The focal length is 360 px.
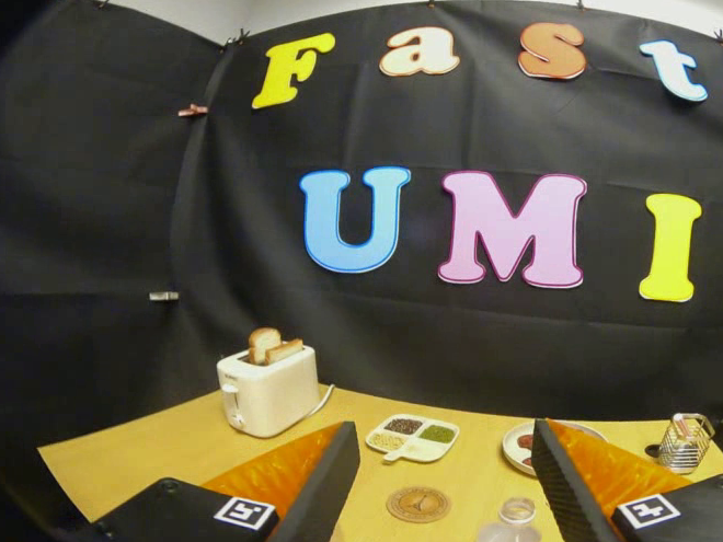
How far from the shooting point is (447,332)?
2.764 feet

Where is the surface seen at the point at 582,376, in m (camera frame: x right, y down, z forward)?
(0.517, 0.297, 0.709)

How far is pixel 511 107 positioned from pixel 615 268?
21.28 inches

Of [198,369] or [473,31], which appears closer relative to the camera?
[473,31]

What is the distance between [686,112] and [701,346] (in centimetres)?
74.9

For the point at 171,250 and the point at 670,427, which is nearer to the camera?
the point at 670,427

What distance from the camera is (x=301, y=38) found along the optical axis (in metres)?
1.051

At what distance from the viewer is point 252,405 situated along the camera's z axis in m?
0.604

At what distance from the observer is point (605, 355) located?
2.255 ft

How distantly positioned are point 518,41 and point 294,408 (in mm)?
1228

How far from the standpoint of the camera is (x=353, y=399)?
82.8 centimetres

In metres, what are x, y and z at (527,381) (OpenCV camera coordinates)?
(0.390, 0.312, 0.763)

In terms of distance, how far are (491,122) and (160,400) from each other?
1.482m

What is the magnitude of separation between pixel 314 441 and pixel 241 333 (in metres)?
1.059

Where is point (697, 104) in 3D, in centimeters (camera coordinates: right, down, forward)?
(87.9, -56.8, 55.5)

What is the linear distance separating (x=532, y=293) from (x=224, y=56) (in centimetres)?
159.3

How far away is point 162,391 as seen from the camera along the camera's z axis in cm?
110.9

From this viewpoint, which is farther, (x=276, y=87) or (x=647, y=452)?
(x=276, y=87)

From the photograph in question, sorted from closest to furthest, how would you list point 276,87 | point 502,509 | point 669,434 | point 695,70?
point 502,509
point 669,434
point 695,70
point 276,87

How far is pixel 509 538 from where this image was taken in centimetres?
20.9

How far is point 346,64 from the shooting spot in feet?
3.177

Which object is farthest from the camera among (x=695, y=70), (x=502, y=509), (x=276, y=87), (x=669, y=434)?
(x=276, y=87)

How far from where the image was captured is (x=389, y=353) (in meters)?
0.903
